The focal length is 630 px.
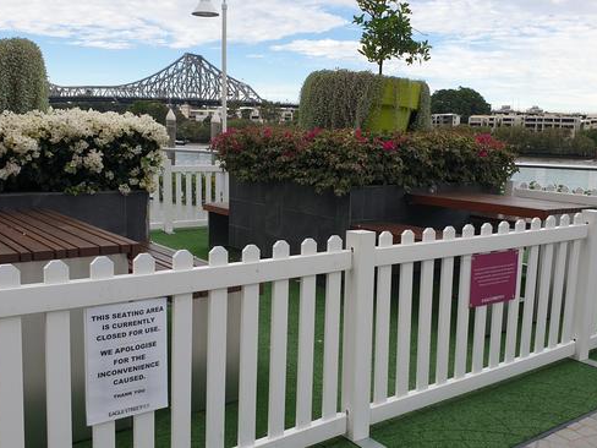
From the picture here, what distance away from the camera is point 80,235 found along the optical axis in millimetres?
3531

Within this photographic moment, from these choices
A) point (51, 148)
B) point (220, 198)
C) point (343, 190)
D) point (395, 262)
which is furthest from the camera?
point (220, 198)

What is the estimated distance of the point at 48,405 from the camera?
7.40 feet

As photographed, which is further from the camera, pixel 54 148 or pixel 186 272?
pixel 54 148

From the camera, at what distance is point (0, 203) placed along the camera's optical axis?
15.0 feet

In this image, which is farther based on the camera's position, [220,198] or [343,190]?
[220,198]

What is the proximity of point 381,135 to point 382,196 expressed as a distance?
0.66 metres

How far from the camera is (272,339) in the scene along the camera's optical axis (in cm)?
287

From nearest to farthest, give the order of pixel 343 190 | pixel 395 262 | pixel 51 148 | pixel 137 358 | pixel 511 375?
pixel 137 358
pixel 395 262
pixel 511 375
pixel 51 148
pixel 343 190

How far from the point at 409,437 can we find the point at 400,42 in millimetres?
5684

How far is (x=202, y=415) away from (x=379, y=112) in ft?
18.0

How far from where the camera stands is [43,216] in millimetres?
4369

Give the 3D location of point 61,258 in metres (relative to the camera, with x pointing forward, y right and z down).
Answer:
(3.01, -1.12, 0.16)

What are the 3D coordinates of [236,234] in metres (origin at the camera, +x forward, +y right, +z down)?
(7.98, -0.78, 0.13)

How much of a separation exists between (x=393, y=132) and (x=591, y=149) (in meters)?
13.2

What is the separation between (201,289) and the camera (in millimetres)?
2568

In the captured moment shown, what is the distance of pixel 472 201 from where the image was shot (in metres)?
6.05

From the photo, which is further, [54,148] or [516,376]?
[54,148]

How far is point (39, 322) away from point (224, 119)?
42.5 feet

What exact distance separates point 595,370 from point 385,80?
15.4 feet

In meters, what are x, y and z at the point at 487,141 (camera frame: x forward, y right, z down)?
(7.22, 2.19, -0.96)

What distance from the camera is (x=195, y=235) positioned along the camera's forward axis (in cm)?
941

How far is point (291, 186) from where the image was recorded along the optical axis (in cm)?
698
